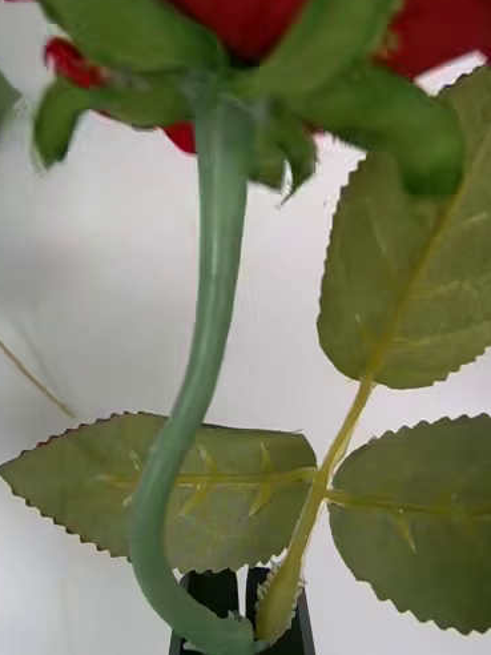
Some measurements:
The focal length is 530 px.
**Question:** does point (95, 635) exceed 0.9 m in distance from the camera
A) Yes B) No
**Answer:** B

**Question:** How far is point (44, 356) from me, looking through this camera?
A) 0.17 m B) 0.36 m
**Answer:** B

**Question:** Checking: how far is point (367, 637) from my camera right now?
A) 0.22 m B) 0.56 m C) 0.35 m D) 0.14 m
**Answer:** C

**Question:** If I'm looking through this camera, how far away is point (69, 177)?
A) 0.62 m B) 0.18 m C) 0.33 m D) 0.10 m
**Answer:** C

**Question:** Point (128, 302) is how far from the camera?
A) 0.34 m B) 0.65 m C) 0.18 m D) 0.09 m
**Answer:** A

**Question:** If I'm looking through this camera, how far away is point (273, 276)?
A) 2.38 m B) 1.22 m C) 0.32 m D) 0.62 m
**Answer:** C

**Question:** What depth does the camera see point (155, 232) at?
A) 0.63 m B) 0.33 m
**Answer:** B

